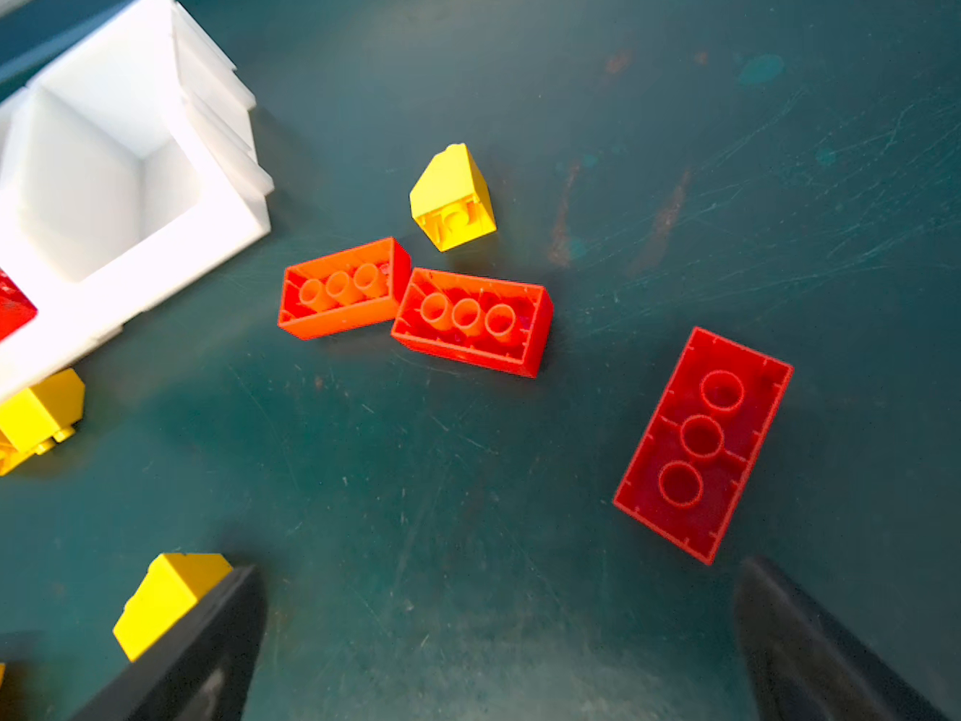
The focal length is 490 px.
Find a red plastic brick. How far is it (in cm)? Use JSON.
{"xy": [711, 420], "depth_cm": 15.7}
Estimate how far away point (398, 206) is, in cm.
27.5
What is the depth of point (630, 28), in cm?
26.5
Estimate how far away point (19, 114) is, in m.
0.32
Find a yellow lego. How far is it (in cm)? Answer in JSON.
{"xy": [451, 206], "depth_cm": 22.8}
